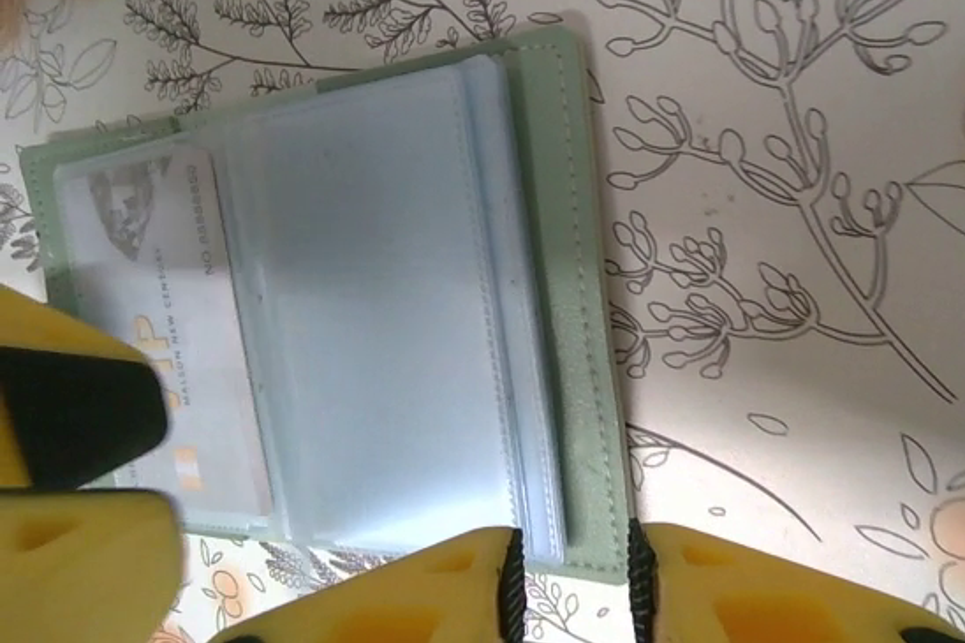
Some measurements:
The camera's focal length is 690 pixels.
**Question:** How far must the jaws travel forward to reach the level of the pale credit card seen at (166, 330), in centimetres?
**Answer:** Around 7.8 centimetres forward.

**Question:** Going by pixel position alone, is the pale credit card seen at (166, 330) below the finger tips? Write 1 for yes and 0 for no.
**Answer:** 0.

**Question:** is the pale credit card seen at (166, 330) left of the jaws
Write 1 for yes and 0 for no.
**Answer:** 1

